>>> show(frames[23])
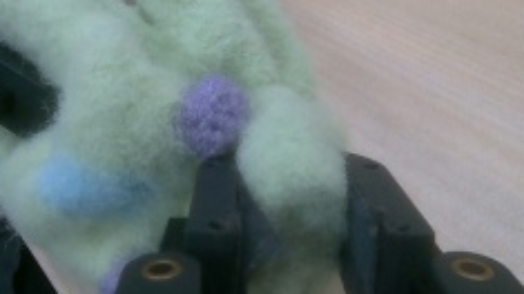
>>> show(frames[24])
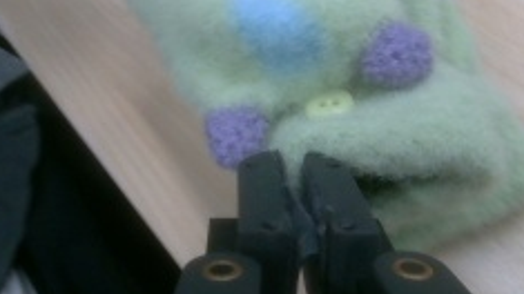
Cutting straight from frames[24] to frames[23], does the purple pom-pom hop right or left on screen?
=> left
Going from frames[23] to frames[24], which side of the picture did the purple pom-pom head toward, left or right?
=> right
